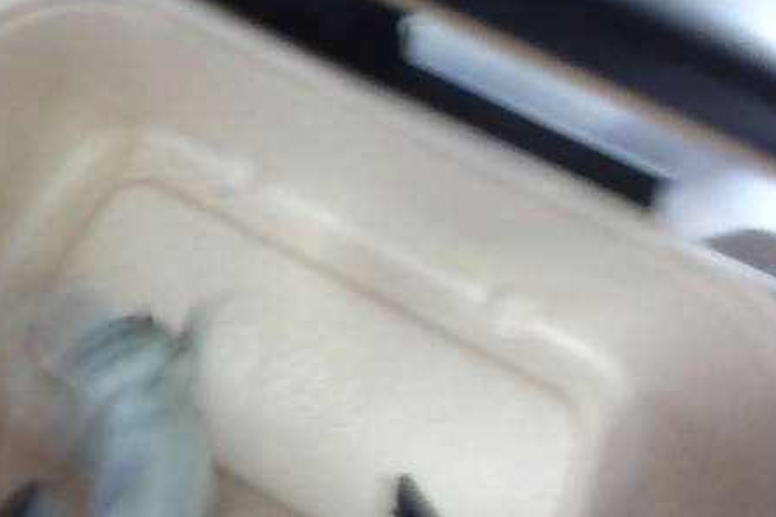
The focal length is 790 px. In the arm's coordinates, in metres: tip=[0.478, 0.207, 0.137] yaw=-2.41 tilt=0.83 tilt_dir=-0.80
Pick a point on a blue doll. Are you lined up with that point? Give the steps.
Blue doll: pixel (137, 463)
Going straight down, the gripper lands at: (282, 449)
Gap right in the image ≈ -0.032 m
Gap up in the image ≈ -0.003 m
Image right, in the arm's axes = (cos(yaw), sin(yaw)) = (cos(-2.41), sin(-2.41)) = (-0.744, -0.668)
Image up, in the arm's axes = (-sin(yaw), cos(yaw)) = (0.668, -0.744)
Move = gap right × image right + gap up × image up = -0.032 × (-0.744, -0.668) + (-0.003) × (0.668, -0.744) = (0.022, 0.024) m
Target = tip + move = (0.478, 0.207) + (0.022, 0.024) = (0.500, 0.231) m
Length of the move = √(0.022² + 0.024²) = 0.033 m
Lined up (within 0.02 m)? 0.033 ≥ 0.02, so no
